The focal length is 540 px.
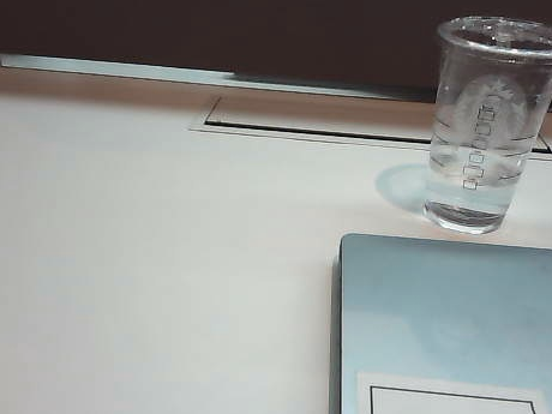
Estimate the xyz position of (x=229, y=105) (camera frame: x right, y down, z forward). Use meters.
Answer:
(-0.056, -0.124, 0.672)

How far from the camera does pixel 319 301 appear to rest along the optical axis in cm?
35.1

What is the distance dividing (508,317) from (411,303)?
0.06m

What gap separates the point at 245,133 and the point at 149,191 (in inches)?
6.22

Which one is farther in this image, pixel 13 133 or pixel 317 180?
pixel 13 133

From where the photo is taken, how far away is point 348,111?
671mm

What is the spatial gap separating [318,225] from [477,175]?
12.6cm

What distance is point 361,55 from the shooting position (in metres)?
0.68

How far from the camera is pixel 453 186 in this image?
41.5 centimetres

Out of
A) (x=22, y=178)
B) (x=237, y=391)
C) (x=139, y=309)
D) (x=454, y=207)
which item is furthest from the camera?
(x=22, y=178)

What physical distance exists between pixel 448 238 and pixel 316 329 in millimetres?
155

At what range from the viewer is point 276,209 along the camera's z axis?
0.46m

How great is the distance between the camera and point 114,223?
42.7cm

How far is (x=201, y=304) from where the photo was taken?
0.34 meters

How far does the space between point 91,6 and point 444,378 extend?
613 mm

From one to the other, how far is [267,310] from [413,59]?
444 millimetres

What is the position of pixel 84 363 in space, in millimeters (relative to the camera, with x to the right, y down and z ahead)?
(-105, 85, 300)

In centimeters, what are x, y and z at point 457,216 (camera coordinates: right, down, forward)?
(14.3, 0.8, 42.4)

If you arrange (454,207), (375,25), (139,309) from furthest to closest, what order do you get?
1. (375,25)
2. (454,207)
3. (139,309)

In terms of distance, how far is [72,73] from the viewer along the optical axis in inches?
29.73

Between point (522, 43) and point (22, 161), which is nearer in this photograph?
point (522, 43)

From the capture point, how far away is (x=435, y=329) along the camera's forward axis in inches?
11.79

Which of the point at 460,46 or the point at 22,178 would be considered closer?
the point at 460,46
